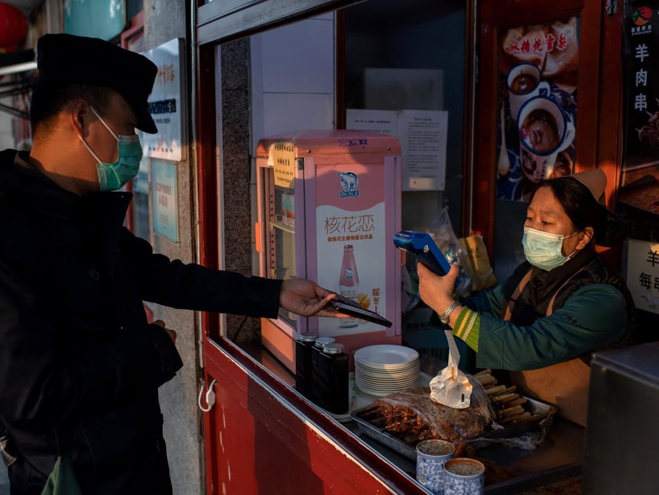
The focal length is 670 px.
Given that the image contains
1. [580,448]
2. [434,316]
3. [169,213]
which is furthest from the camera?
[169,213]

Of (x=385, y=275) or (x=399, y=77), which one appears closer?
(x=385, y=275)

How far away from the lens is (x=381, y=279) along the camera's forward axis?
2.77m

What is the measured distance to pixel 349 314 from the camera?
7.43ft

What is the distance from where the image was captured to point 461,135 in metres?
3.67

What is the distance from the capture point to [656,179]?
259 centimetres

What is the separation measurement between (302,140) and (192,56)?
98 centimetres

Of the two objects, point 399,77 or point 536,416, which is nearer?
point 536,416

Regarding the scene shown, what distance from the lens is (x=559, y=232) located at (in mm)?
2352

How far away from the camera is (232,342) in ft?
10.9

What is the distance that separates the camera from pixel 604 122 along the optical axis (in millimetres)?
2814

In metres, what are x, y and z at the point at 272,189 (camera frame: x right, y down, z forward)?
(-0.26, -0.27, 3.07)

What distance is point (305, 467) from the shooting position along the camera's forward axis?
2.51 m

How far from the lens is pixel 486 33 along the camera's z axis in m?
3.44

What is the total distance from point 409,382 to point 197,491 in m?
1.86

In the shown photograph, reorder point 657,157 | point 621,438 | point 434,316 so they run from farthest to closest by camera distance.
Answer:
point 434,316 → point 657,157 → point 621,438

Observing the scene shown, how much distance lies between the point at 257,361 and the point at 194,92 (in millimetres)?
1332

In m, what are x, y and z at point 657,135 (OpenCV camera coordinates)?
(1.27, -0.43, 2.58)

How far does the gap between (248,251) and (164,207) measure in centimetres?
78

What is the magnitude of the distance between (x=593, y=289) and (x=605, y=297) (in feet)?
0.16

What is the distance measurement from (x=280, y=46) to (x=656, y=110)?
1670 millimetres

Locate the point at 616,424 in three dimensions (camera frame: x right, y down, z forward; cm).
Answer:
(52, 32, 122)

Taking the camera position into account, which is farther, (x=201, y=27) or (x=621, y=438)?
(x=201, y=27)
